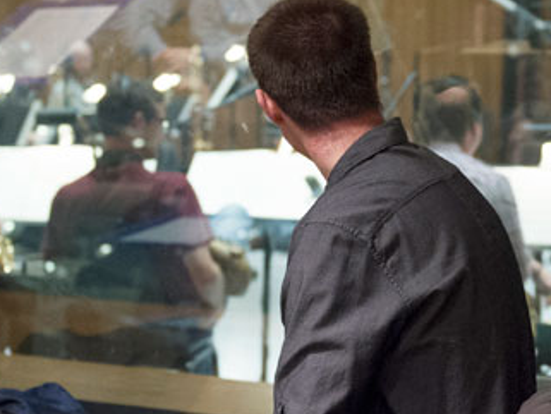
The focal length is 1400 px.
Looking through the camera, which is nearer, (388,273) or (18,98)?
(388,273)

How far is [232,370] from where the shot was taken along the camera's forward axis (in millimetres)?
4033

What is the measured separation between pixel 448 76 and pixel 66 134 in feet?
3.72

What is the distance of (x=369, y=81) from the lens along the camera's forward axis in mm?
2371

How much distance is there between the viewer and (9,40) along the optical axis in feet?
13.7

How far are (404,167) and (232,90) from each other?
1.79 m

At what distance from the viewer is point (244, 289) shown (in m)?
4.03

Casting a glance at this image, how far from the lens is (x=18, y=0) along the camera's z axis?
4.15 meters

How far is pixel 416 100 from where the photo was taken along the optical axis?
153 inches

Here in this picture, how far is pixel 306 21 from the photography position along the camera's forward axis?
7.72 feet

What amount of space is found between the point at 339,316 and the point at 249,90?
190 cm

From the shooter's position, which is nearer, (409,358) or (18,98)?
(409,358)

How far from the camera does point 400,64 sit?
389cm

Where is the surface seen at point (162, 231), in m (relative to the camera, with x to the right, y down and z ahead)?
(-0.32, 0.07, 4.07)

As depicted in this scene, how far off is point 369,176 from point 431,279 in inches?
8.1

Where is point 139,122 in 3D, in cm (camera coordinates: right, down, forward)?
(-39, -24, 407)

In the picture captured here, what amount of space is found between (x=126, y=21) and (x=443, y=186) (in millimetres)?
2044

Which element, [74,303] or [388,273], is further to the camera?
[74,303]

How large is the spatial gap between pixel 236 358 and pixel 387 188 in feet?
6.28

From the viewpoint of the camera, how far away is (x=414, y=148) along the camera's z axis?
2309mm

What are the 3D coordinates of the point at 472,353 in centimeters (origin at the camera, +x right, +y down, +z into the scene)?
(31, 23, 218)
